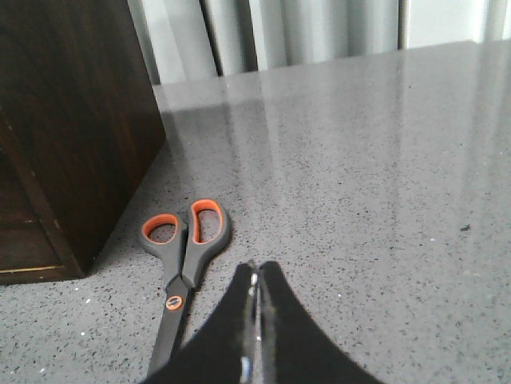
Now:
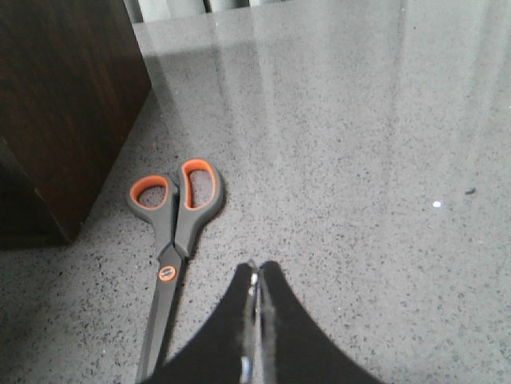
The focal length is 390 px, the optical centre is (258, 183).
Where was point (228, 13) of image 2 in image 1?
[239, 76]
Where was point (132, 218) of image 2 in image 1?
[143, 253]
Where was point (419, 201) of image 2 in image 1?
[416, 237]
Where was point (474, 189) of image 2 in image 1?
[469, 226]
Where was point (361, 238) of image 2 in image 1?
[361, 270]
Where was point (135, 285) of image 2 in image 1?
[142, 315]
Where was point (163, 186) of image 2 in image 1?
[173, 224]
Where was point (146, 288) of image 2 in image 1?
[153, 318]
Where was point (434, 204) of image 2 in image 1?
[431, 239]
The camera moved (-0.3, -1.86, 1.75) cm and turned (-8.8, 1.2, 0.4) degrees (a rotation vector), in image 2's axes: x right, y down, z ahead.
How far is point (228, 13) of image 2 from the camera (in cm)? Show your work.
In image 1: (239, 76)
Lens distortion: small
With the camera's turn undone = (239, 76) rotated by (8.8, -1.2, -0.4) degrees = (228, 8)
Parallax in y = 8 - 13 = -5 px, too small to triangulate
Depth: about 67.4 cm
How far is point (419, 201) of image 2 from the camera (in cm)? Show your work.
In image 1: (416, 237)
Lens distortion: small
With the camera's turn undone = (416, 237) rotated by (8.8, -1.2, -0.4) degrees = (405, 176)
Parallax in y = 176 - 201 = -25 px
Pixels from centre = 176 - 183 = -7 px
Depth = (focal length * move down - pixels from centre * move ahead) / parallax = (390 * (-1.86) - (-7) * 1.75) / (-25) = (-725.4 - (-12.25)) / (-25) = -713.15 / (-25) = 28.5 cm
